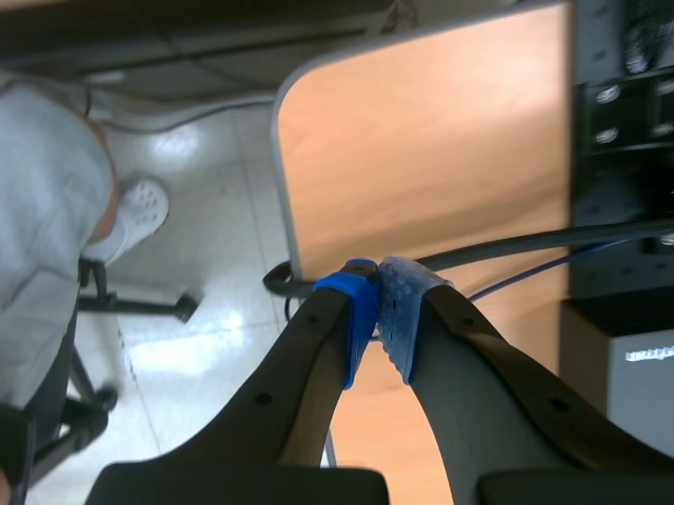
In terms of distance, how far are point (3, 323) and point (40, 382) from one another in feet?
0.40

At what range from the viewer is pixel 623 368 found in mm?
311

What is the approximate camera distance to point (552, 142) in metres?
0.34

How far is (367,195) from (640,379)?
256 millimetres

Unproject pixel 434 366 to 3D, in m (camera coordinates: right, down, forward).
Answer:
(0.022, 0.025, 0.098)

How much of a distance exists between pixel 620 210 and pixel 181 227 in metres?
0.96

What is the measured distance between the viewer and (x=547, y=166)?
34.2cm

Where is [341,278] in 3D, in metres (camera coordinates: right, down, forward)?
(0.000, 0.005, 0.110)

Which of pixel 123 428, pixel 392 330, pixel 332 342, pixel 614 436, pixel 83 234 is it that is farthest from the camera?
pixel 123 428

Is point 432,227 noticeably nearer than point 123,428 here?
Yes

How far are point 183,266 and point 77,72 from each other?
59.7cm

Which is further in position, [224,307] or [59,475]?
[59,475]

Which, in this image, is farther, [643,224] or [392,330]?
[643,224]

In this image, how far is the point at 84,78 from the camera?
1.937 ft

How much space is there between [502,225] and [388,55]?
16.8 cm

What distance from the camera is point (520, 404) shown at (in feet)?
0.22

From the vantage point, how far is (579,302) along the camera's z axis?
36.3 centimetres

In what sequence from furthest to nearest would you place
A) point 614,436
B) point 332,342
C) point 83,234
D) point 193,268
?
point 193,268, point 83,234, point 332,342, point 614,436

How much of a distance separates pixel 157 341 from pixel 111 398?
0.22 metres

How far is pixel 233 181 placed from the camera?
1026 millimetres

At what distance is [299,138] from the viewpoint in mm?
331

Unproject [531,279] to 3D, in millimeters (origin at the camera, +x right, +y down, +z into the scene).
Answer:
(171, 16, 370)

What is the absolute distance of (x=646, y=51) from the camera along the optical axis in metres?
0.31
